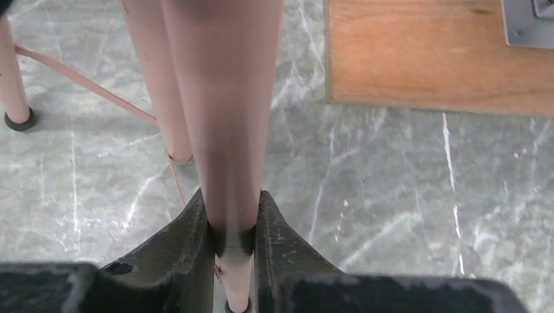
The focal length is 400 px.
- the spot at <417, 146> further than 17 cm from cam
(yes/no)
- Yes.
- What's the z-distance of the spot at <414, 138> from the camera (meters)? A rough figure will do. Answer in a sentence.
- From the viewpoint of this photo, the spot at <414, 138> is 0.36 m away.
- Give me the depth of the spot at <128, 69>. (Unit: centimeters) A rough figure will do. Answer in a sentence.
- The spot at <128, 69> has a depth from the camera of 31 cm.
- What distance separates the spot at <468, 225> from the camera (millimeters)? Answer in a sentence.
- The spot at <468, 225> is at a depth of 356 mm.
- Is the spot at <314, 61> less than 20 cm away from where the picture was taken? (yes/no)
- No.
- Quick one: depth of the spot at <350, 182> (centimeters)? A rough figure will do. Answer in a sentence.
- Relative to the camera, the spot at <350, 182> sits at a depth of 34 cm.
